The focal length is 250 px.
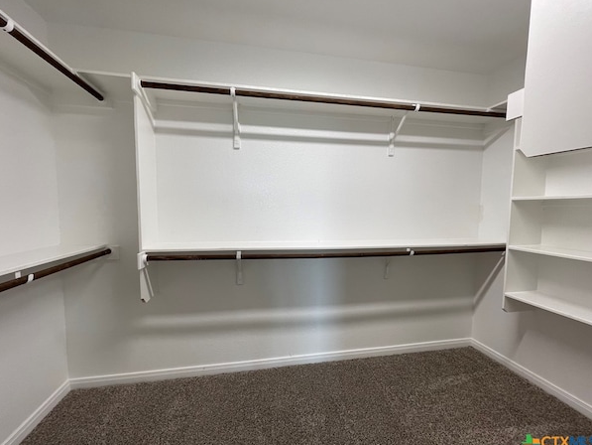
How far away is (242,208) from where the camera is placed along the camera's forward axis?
1773 millimetres

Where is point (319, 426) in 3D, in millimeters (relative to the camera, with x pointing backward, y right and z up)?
(-1362, 133, -1141)

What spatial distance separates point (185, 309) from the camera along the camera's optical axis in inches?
69.6

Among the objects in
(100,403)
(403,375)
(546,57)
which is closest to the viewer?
(546,57)

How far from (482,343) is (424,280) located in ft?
2.50

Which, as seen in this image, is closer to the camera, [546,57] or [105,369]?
[546,57]

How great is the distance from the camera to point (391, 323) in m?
2.09

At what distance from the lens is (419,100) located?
1993 millimetres

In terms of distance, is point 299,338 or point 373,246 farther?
point 299,338

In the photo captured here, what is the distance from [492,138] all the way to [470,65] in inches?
23.5

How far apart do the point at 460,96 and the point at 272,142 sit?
1.62 m

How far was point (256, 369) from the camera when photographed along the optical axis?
1867 millimetres

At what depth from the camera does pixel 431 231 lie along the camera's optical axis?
2.06 meters

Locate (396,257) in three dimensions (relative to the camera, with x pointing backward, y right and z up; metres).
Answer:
(-2.04, 0.83, -0.29)

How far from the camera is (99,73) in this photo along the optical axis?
4.32 feet

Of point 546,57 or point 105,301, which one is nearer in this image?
point 546,57

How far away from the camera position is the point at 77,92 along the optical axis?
1.54 metres

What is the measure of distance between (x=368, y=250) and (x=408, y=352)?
1.11 meters

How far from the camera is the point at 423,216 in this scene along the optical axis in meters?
2.04

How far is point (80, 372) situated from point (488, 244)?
2.98m

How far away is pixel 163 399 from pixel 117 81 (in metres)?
1.94

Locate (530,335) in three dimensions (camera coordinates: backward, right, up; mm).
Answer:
(-1786, 1696, -818)

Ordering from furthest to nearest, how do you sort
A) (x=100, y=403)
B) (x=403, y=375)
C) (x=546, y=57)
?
(x=403, y=375) → (x=100, y=403) → (x=546, y=57)
